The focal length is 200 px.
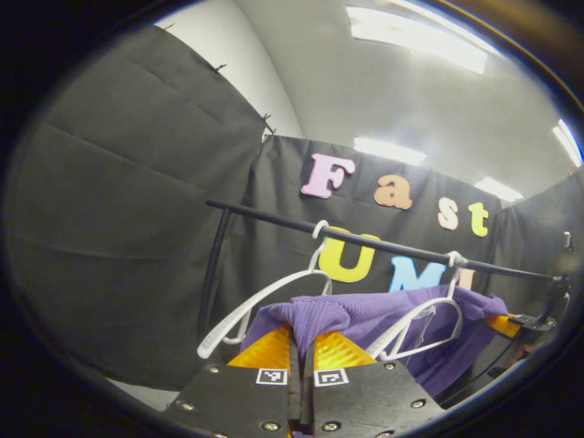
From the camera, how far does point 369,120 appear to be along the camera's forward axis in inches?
101.08

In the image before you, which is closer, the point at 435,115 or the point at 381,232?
the point at 381,232

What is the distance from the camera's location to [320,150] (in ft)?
4.338

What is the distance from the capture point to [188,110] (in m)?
0.720

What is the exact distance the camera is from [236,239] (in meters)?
1.075

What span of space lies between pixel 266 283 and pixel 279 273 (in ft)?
0.309

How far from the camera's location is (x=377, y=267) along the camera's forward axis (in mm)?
1007

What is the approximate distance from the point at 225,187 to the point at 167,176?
0.397 m

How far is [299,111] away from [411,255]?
3.318 m

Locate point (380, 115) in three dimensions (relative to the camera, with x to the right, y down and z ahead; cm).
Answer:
(133.8, -181.2, 234.5)

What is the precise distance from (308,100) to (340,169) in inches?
82.47

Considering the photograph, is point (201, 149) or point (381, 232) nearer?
point (201, 149)

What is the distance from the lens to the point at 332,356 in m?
0.081

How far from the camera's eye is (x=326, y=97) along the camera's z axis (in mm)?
2299

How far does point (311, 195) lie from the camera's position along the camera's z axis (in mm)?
1207

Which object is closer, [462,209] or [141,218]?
[141,218]

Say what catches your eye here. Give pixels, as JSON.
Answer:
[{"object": "purple ribbed knit garment", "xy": [369, 313]}]

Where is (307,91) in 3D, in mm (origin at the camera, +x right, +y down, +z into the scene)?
(209, -2103, 2240)
